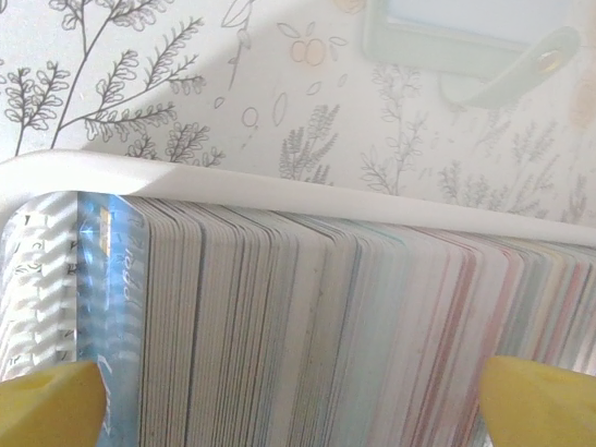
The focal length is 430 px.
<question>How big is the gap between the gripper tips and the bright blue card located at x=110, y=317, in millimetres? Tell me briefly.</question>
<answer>44 mm in a straight line.</answer>
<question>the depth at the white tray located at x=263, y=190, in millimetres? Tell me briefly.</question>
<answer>That's 106 mm.</answer>
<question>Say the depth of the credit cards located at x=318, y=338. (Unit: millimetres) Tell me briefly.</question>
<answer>The camera is 107 mm from the credit cards located at x=318, y=338.</answer>
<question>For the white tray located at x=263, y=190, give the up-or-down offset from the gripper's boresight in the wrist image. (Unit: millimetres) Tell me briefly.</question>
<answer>You need 33 mm up.</answer>
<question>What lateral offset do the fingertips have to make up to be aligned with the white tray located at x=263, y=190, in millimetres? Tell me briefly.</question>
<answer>7 mm to the left, approximately.</answer>
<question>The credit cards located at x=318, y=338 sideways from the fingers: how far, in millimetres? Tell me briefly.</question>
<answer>I'd say 7 mm to the right.</answer>
